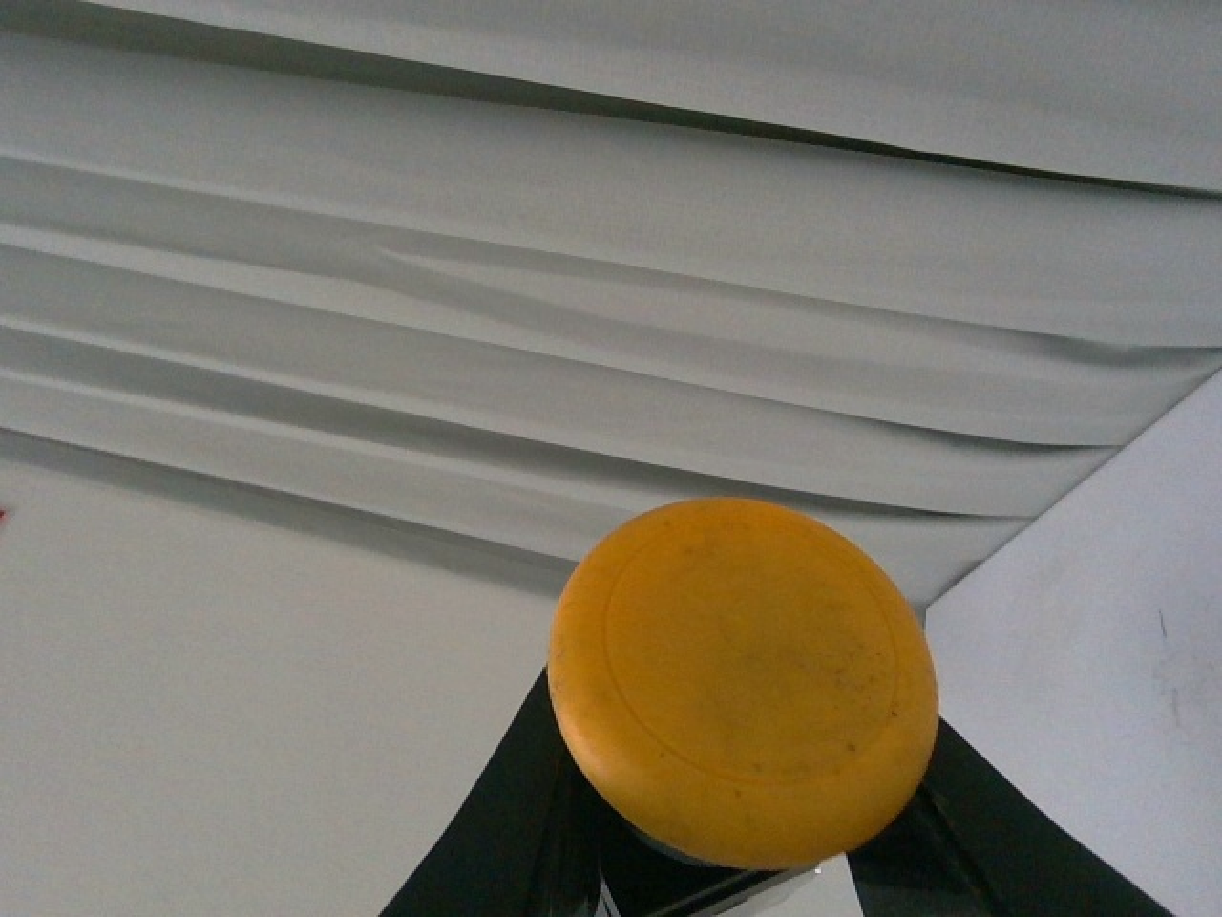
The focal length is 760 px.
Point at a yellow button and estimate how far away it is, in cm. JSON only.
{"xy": [739, 669], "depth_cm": 6.7}
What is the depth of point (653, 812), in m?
0.062
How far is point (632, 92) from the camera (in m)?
0.331
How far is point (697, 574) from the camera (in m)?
0.072
